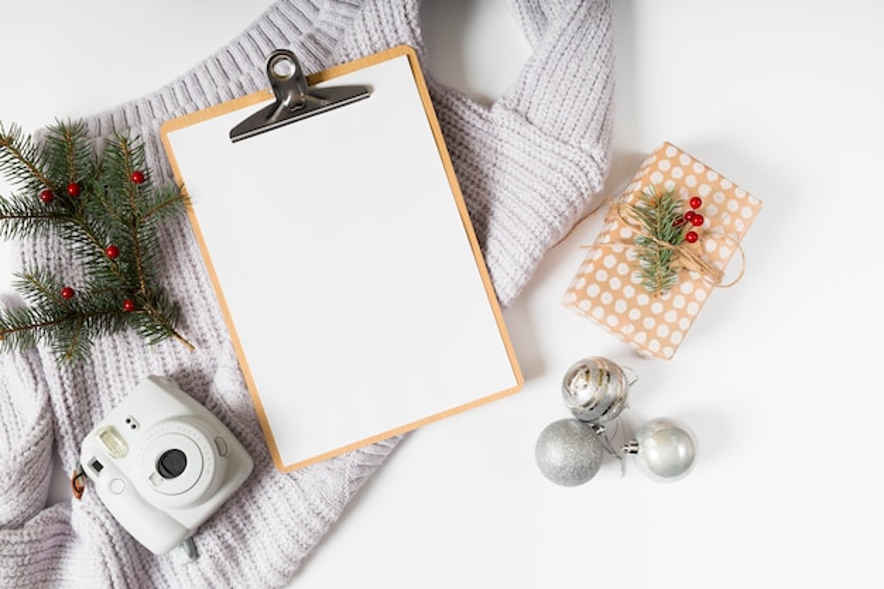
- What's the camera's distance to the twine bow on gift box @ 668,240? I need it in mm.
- 935 millimeters
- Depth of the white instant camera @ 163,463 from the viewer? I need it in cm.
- 89.9 centimeters
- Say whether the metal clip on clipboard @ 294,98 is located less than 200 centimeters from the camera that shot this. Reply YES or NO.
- YES
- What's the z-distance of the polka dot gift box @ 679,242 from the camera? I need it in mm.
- 942 millimeters
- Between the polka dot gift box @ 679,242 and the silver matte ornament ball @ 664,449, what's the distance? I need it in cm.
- 17.3 centimeters
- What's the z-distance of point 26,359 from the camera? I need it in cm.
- 95.0 centimeters
